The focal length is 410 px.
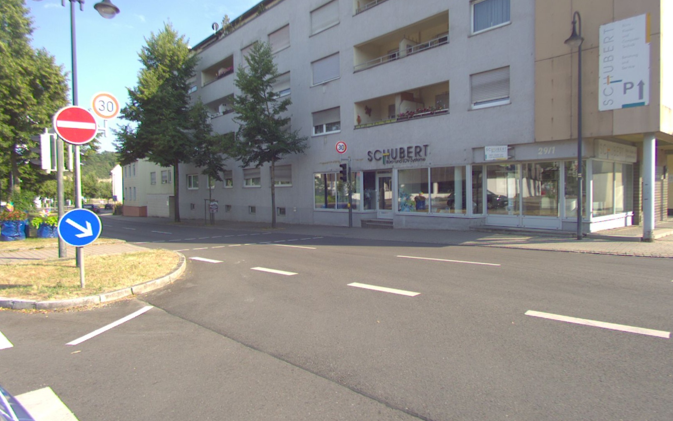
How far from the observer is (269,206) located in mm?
26969

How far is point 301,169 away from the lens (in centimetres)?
2404

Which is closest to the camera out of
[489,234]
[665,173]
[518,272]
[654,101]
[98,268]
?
[518,272]

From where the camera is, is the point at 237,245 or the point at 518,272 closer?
the point at 518,272

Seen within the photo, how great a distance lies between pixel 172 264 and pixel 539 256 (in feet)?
29.8

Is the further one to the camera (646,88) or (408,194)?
(408,194)

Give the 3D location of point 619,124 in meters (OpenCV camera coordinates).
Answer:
(8.30, -2.44, 12.13)

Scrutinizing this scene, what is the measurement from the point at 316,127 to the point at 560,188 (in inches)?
537

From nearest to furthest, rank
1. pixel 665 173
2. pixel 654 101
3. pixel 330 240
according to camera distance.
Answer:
pixel 654 101
pixel 330 240
pixel 665 173

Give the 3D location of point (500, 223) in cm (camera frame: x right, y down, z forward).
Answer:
(624, 50, 1586)

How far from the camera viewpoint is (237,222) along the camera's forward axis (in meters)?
30.3

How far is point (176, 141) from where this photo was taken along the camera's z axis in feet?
97.3

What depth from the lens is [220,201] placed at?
106ft

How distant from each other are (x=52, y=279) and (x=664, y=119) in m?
15.4

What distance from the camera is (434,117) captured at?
17051 mm

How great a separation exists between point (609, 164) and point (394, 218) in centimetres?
932

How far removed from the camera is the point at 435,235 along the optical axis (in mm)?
16038

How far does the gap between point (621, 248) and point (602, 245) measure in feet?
1.54

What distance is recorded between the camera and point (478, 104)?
16015 millimetres

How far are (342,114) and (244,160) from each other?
22.4 ft

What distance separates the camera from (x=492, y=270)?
8635 millimetres

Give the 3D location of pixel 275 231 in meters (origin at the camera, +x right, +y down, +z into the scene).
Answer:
(-3.26, 1.08, 22.03)

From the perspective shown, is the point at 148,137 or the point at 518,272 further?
the point at 148,137
